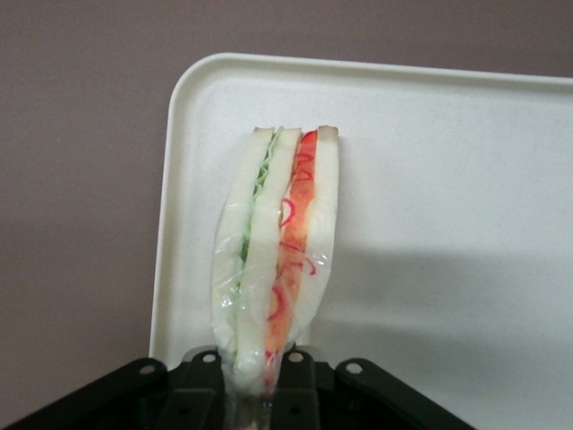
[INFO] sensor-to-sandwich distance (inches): 6
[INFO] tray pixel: 448,225
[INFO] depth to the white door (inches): No white door visible
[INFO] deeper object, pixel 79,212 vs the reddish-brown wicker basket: No reddish-brown wicker basket in this image
